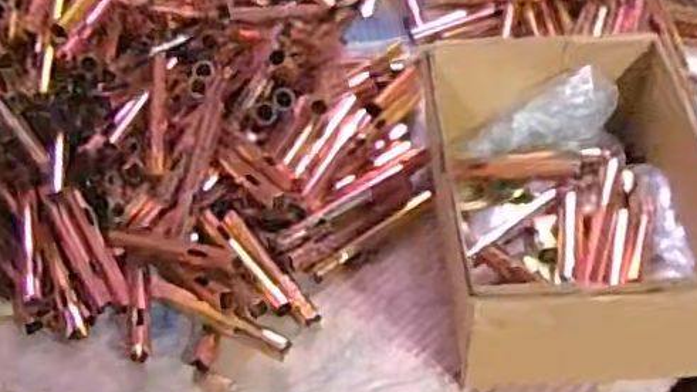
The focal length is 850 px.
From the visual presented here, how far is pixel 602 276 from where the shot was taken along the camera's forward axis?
16.27 inches

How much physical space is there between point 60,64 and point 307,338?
213mm

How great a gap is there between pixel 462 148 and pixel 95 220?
0.701 ft

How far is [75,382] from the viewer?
419 millimetres

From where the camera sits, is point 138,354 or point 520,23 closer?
point 138,354

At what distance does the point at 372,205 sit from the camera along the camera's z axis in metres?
0.478

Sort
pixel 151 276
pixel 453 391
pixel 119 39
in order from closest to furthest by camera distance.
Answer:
pixel 453 391
pixel 151 276
pixel 119 39

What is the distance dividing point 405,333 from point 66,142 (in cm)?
22.1

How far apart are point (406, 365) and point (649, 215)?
15.1 cm

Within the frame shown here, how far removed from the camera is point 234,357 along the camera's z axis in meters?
0.426

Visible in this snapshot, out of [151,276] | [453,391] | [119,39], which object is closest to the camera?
[453,391]

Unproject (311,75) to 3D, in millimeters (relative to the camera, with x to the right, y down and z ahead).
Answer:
(-23, -74, 527)

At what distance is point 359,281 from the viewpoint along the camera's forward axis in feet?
1.499

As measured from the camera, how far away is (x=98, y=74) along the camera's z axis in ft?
1.645

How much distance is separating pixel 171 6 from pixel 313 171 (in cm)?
17.8

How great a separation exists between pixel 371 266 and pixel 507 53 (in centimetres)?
14.4

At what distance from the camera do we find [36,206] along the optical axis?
1.566ft

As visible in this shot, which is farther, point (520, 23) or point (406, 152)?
point (520, 23)

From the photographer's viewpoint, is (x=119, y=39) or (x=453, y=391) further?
(x=119, y=39)

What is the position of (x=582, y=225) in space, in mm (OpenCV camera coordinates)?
(120, 15, 432)

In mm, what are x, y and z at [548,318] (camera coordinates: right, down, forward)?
(86, 53, 364)

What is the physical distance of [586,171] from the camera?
1.488 ft

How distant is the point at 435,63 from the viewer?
0.485m
